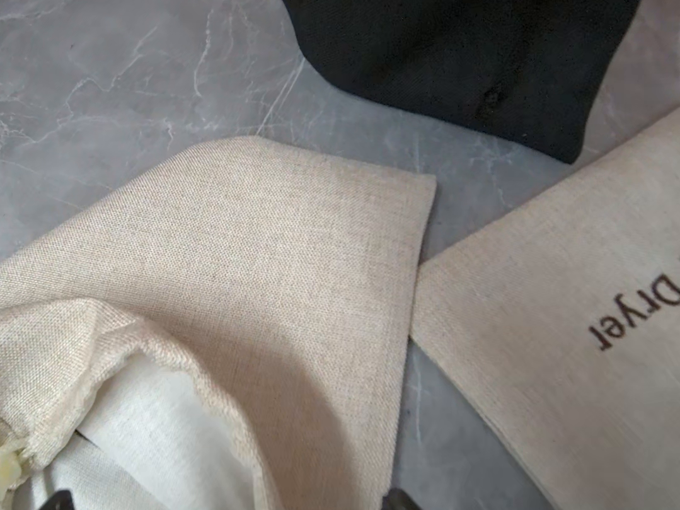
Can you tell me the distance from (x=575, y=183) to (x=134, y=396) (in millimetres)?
227

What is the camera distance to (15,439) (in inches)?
5.22

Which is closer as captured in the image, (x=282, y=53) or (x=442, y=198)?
(x=442, y=198)

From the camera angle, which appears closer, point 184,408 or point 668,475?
point 184,408

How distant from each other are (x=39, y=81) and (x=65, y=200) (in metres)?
0.10

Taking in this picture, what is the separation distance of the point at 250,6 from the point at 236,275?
0.21m

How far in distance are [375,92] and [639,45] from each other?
167mm

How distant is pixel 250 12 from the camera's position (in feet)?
0.98

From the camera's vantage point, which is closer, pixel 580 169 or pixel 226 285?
pixel 226 285

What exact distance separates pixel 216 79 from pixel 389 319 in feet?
0.59

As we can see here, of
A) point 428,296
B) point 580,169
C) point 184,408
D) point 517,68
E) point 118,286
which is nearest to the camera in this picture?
point 184,408

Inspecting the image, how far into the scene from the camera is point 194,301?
180mm

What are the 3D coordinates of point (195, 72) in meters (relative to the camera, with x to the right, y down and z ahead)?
(-0.094, -0.110, 0.263)

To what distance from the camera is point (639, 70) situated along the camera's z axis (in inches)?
11.91

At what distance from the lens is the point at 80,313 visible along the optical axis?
14.1 centimetres

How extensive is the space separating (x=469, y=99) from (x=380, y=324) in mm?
124

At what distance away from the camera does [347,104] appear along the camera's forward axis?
265mm

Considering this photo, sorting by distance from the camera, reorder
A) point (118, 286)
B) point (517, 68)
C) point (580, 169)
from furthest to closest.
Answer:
point (580, 169), point (517, 68), point (118, 286)

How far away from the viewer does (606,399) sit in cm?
19.6

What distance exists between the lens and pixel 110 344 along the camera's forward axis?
117 millimetres

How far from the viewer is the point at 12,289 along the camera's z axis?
0.16m

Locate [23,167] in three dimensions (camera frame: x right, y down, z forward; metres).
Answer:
(-0.182, -0.049, 0.210)

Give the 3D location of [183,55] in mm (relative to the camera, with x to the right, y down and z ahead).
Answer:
(-104, -124, 270)
